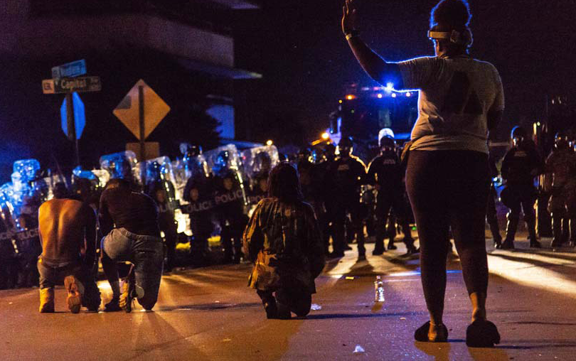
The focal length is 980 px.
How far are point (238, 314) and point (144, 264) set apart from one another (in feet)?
4.85

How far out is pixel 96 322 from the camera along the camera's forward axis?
9230 mm

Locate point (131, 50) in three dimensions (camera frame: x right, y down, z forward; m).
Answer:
(-6.96, -5.79, 43.69)

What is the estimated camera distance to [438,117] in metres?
6.12

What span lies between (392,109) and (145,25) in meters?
19.7

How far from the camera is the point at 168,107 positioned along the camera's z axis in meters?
16.0

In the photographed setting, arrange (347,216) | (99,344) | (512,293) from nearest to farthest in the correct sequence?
(99,344) < (512,293) < (347,216)

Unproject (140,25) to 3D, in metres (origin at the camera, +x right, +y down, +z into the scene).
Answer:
(-6.71, -7.04, 44.74)

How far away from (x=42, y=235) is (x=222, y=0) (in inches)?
1545

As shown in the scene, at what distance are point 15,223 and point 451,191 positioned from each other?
38.4 ft

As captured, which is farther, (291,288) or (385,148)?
(385,148)

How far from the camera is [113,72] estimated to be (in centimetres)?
4287

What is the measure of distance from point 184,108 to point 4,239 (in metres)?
28.6

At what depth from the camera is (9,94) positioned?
130 ft

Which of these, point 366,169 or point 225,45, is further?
point 225,45

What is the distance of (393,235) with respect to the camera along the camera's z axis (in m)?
19.4

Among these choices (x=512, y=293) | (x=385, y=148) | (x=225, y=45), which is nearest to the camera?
(x=512, y=293)

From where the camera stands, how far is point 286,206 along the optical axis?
884 centimetres

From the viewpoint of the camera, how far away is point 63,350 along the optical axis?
7.24m

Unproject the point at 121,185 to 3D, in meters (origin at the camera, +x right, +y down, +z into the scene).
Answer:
(-1.79, 0.06, 10.61)

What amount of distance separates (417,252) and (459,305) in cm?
749

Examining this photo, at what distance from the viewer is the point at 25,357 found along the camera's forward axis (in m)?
6.98

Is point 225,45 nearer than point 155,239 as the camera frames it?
No
